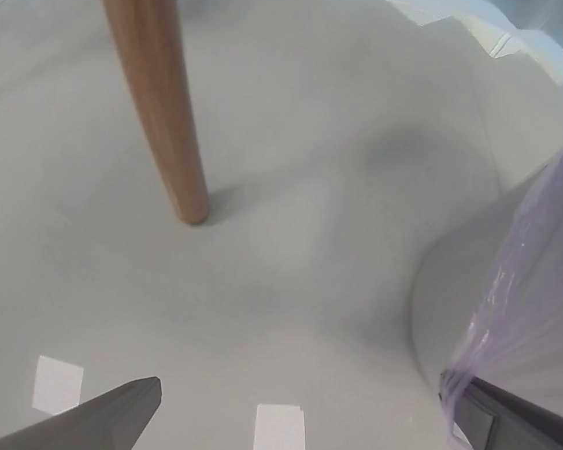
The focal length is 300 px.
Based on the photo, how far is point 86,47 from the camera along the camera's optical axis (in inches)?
12.12

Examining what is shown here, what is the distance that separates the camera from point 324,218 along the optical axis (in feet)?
0.841

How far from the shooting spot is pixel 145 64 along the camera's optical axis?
106mm

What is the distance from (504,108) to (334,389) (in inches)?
19.17

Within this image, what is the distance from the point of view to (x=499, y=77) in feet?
1.413

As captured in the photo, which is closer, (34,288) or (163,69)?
(163,69)

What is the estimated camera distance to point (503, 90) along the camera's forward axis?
415 mm

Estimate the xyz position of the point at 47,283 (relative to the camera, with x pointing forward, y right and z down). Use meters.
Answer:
(0.205, -0.191, 0.047)

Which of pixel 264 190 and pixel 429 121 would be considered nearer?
pixel 264 190

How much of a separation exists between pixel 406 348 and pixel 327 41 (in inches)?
15.20

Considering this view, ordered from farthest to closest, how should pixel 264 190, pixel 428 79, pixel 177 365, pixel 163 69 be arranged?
pixel 428 79 > pixel 264 190 > pixel 177 365 > pixel 163 69

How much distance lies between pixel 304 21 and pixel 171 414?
1.591ft

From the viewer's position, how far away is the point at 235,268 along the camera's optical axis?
232mm

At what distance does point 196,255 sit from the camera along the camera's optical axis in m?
0.231

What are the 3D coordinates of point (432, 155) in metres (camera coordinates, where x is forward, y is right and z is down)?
(0.321, 0.176, -0.083)

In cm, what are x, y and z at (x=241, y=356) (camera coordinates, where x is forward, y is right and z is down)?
(20.8, -3.0, 9.7)

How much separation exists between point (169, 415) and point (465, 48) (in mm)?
670

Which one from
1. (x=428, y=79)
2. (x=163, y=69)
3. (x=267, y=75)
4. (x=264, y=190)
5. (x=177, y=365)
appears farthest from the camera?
(x=428, y=79)

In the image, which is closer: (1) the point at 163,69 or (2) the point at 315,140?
(1) the point at 163,69

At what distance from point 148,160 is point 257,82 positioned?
14.8cm

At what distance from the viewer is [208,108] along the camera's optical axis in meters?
0.290

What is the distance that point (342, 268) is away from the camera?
241 mm

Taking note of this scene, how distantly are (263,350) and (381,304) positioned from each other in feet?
0.333
